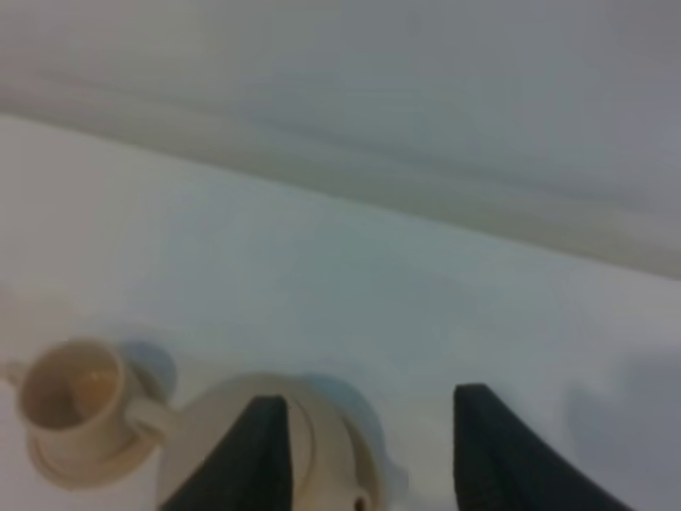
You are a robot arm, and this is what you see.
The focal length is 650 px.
**Is it the case that the point at (106, 21) is closer to the camera than the point at (83, 120)?
[a] No
[b] Yes**
[b] Yes

**Guess how far the point at (169, 475) is from the lens.
[a] 268 millimetres
[b] 163 millimetres**
[a] 268 millimetres

**So how far away from us is the point at (471, 333) in this picture?
[a] 778 millimetres
[b] 363 millimetres**
[b] 363 millimetres

**What is the distance between the point at (640, 32) and the point at (169, 475), measured point to point?
[a] 292 millimetres
[b] 133 millimetres**
[a] 292 millimetres

**Tell me how far it is between the point at (106, 21) and the point at (83, 120).
[a] 97 millimetres
[b] 52 millimetres**
[a] 97 millimetres

**Find the distance between the point at (471, 333) and the point at (516, 125).
[a] 215 millimetres
[b] 126 millimetres**
[b] 126 millimetres

**Which of these is closer to the viewer: the point at (516, 125) or the point at (640, 32)?
[a] the point at (640, 32)
[b] the point at (516, 125)**
[a] the point at (640, 32)

**What depth does the camera see the point at (439, 238) at?
[a] 255 millimetres
[b] 636 millimetres
[c] 403 millimetres
[d] 162 millimetres**
[c] 403 millimetres

